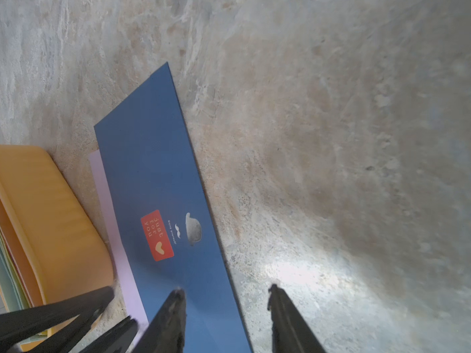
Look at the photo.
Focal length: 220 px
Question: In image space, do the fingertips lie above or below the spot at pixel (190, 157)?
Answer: below

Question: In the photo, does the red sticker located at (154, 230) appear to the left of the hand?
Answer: yep

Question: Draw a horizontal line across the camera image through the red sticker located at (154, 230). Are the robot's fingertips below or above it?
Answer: below

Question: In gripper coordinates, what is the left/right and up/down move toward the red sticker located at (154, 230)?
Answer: 6.4 centimeters to the left, then 4.3 centimeters down

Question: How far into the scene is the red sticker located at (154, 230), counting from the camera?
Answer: 19.5 centimeters

